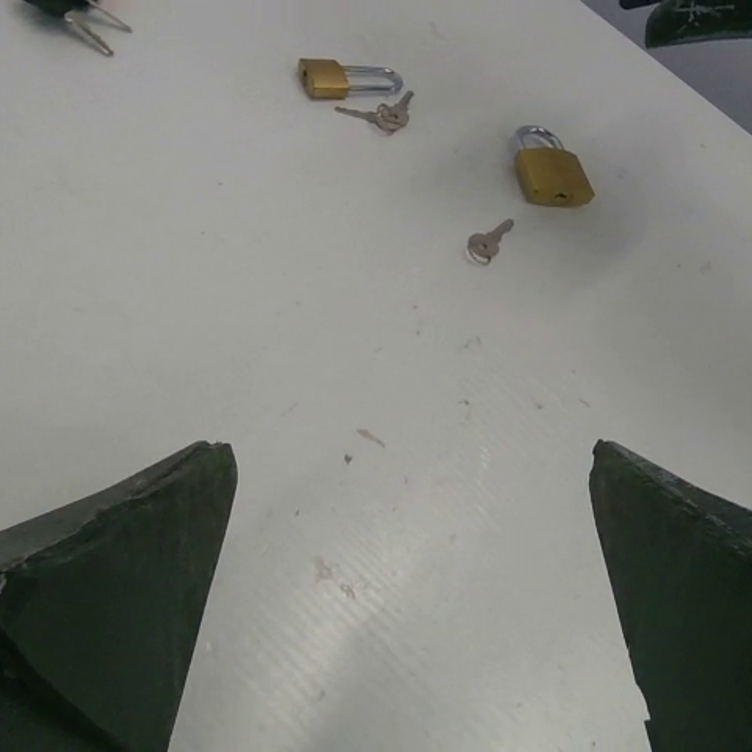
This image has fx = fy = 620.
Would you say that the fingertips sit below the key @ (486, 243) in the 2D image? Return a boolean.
True.
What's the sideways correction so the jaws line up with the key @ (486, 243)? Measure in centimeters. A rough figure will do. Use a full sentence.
Laterally, the key @ (486, 243) lies away from the gripper tips by 5 cm right.
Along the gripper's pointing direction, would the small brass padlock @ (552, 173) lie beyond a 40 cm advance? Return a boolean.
false
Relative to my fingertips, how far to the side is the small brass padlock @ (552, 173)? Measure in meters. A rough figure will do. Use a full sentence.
The off-center distance of the small brass padlock @ (552, 173) from the gripper centerline is 0.09 m right.
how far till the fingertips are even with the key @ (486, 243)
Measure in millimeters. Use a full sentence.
The axial distance from the jaws to the key @ (486, 243) is 232 mm.
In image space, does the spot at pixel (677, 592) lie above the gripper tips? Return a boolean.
False.
